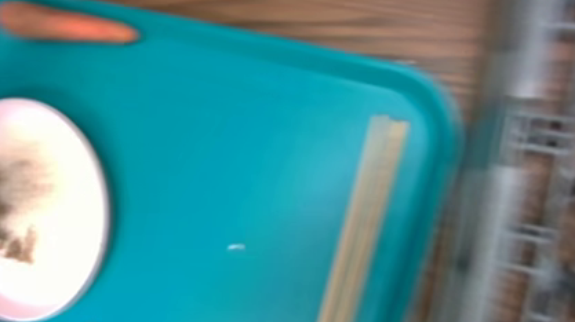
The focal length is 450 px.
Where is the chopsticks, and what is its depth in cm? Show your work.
Position in the image: (355, 271)
Edges: (330, 274), (363, 283)
Size in pixels = sqrt((363 - 330)^2 + (283 - 274)^2) = 34 px
Actual size: about 2.3 cm
Depth = focal length * actual size / size in pixels = 450 * 2.3 / 34 = 30.4 cm
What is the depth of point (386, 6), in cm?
30.1
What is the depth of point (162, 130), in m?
0.351
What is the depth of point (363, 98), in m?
0.304
